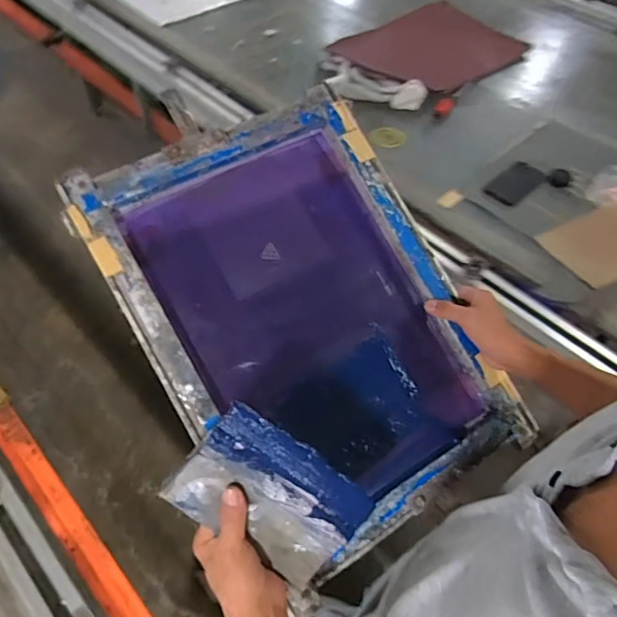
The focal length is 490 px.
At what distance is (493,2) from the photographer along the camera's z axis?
1.62 m

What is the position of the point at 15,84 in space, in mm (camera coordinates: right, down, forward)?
(-1367, -1045, 2286)

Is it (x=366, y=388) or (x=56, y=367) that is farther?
(x=56, y=367)

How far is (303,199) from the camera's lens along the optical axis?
67.9cm

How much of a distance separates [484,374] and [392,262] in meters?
0.19

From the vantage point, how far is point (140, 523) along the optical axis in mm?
1378

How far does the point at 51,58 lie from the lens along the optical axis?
91.82 inches

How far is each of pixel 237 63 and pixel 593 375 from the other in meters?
1.25

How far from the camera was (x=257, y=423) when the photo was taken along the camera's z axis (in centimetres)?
45.3

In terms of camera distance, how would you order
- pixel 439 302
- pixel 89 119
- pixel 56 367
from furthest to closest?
pixel 89 119 → pixel 56 367 → pixel 439 302

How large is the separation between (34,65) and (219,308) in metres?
2.36

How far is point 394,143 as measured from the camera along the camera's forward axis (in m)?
1.19

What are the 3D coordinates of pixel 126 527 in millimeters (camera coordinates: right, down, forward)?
(-504, 607, 1359)

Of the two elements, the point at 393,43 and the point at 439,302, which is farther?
the point at 393,43

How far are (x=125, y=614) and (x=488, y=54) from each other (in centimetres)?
167.0

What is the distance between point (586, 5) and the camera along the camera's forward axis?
61.48 inches

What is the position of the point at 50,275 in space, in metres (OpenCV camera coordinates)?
(-0.979, -0.124, 1.855)

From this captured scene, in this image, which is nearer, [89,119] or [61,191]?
[61,191]

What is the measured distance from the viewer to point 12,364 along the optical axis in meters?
1.60

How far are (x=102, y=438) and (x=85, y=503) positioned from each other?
0.19 m

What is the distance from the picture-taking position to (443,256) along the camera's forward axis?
0.94 m

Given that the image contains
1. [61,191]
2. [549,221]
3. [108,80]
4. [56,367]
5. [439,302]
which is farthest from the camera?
[108,80]

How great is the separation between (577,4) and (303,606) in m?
1.86
